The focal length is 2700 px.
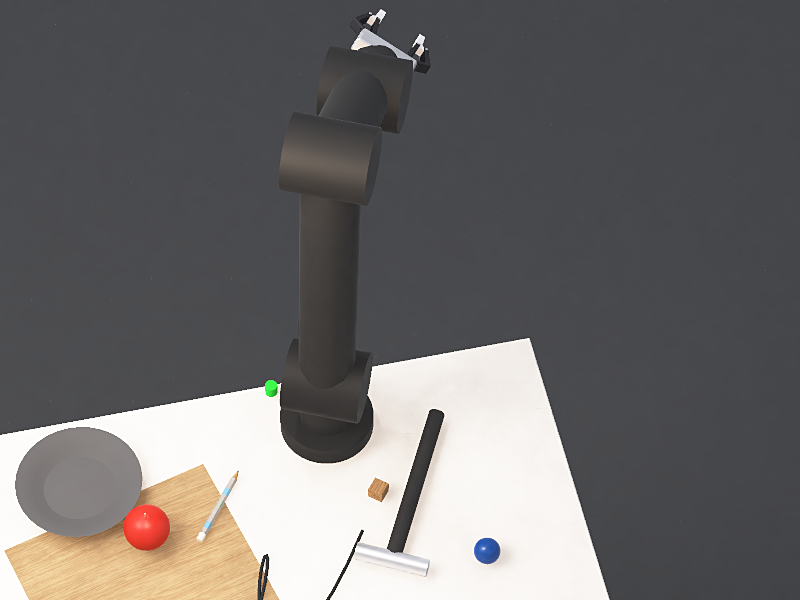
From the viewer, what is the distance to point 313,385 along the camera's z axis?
13.063 feet

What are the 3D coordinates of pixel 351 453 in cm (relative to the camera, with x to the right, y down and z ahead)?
(-7.4, 23.3, 409.3)

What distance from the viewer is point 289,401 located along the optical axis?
13.132 ft

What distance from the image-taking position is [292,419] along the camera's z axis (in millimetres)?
4102

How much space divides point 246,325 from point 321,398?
1.35 meters

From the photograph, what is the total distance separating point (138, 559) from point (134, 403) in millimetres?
1232

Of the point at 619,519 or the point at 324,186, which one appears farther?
the point at 619,519

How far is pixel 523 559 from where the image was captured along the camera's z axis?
13.170 ft

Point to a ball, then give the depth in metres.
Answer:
(487, 550), 3.979 metres

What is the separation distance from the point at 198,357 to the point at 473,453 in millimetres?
1272

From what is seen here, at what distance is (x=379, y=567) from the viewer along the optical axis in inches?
157.57

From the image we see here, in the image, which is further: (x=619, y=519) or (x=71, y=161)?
(x=71, y=161)

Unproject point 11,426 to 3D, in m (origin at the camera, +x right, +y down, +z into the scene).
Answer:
(-0.746, 0.243, 5.180)

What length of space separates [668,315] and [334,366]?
154.8cm

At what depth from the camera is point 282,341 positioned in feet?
17.39

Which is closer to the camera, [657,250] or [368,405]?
[368,405]

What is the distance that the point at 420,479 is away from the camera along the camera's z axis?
13.323ft

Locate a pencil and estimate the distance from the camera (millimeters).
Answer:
(217, 507), 4042 millimeters

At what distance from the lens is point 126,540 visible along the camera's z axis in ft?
13.19
